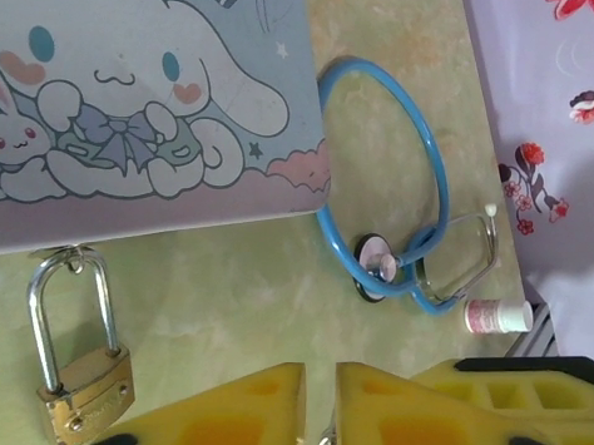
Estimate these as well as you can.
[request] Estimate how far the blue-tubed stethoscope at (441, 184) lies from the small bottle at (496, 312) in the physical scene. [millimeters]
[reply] 119 mm
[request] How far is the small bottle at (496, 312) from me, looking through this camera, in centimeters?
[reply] 42 cm
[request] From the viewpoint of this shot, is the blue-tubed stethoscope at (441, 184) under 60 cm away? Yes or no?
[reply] Yes
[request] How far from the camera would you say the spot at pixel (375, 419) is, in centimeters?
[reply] 7 cm
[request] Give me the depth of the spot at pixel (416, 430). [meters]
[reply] 0.07 m
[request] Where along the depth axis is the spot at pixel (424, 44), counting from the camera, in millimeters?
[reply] 449 mm
